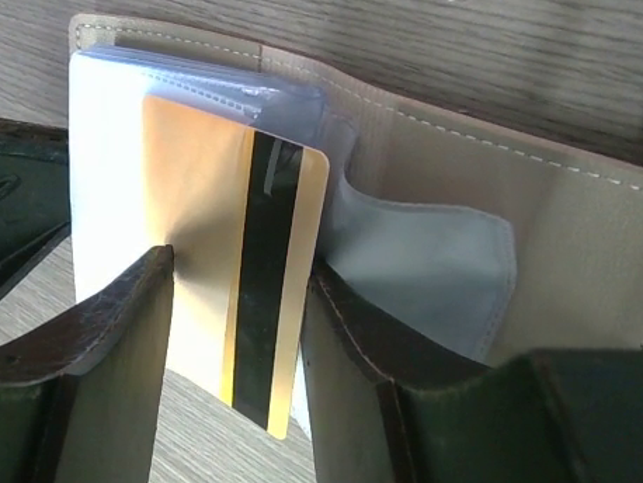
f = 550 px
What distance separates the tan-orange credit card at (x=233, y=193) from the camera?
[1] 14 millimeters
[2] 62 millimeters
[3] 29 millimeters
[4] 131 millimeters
[4]
